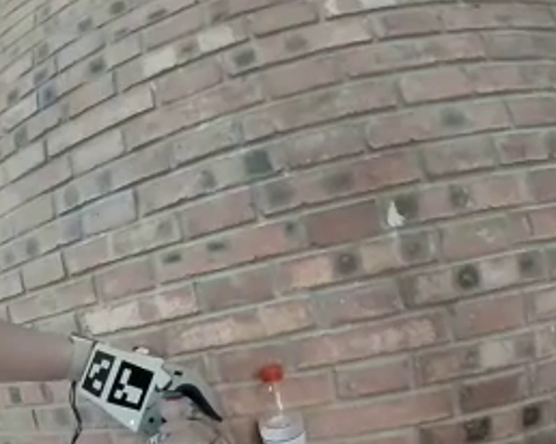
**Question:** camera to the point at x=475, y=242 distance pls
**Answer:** roughly 44.9cm

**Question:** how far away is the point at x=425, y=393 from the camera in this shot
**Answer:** roughly 42.2cm

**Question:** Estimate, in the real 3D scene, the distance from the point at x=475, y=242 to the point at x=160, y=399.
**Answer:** roughly 48.7cm

